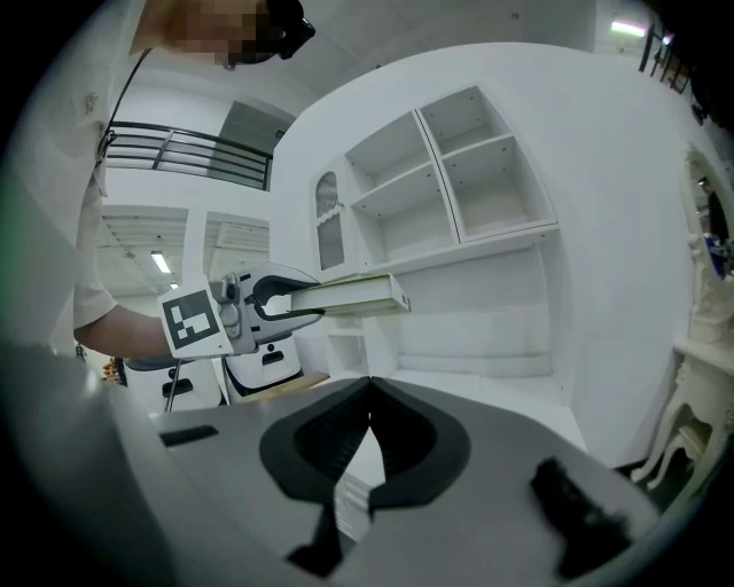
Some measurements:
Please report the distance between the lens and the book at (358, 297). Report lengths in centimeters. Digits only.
21.6
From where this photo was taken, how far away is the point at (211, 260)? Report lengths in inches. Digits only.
119.3
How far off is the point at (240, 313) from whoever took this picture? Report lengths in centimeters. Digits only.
18.7
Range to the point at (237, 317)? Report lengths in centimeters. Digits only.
17.8
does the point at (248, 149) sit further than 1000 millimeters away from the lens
yes
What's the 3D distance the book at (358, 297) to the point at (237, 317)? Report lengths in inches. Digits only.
5.9
